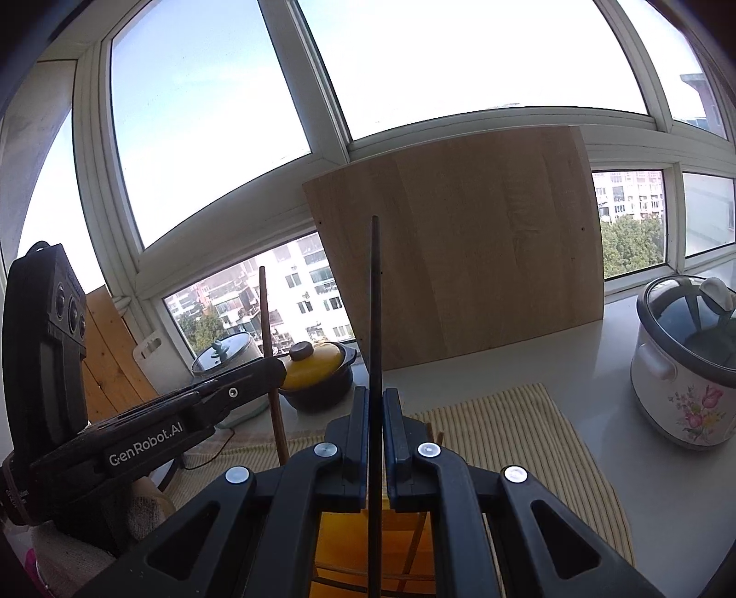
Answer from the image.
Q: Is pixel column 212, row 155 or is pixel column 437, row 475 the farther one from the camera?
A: pixel column 212, row 155
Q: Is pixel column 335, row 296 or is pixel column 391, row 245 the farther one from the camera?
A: pixel column 335, row 296
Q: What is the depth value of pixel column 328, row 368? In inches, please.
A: 20.4 inches
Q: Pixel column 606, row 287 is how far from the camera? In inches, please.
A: 20.7 inches
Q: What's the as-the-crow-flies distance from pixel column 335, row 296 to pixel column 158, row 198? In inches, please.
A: 22.3 inches
